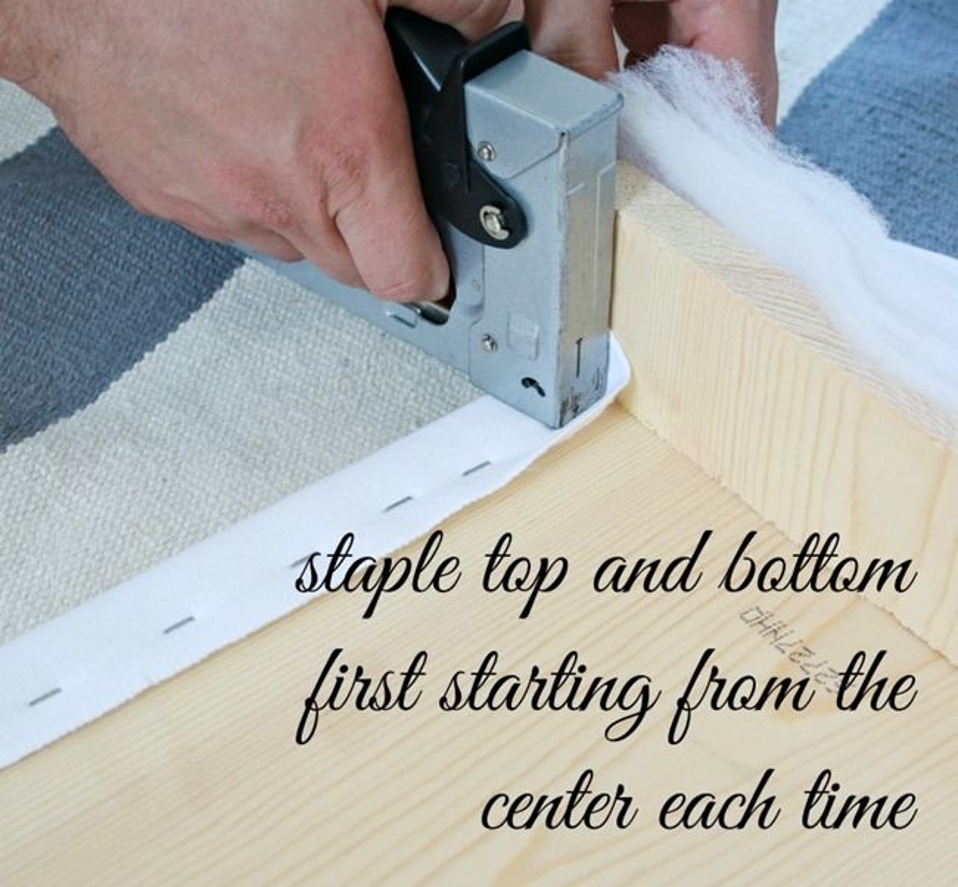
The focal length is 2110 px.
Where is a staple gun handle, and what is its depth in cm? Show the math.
Position in the image: (445, 123)
Edge pixels: (431, 19), (484, 243)
Apparent size = √((484 − 431)² + (243 − 19)²) = 230 px
Physical size ≈ 5.5 cm
Distance = focal length × physical size / apparent size = 2110 × 5.5 / 230 = 50.5 cm
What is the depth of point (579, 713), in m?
0.474
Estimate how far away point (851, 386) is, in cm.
47.1
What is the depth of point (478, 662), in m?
0.484
